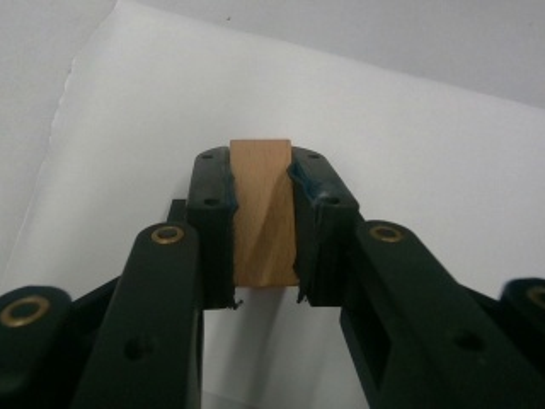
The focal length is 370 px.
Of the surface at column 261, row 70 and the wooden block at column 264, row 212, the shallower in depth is the wooden block at column 264, row 212.
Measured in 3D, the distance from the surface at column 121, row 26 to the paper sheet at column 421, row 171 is 10.8 cm.
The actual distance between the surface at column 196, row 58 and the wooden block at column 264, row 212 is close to 5.9 cm.
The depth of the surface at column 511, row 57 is 13.1 cm.
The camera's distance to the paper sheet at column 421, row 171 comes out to 11.9 cm.
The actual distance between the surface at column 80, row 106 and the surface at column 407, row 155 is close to 10.4 cm.
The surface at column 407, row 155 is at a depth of 11.9 cm.
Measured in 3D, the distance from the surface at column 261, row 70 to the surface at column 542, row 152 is 9.3 cm.
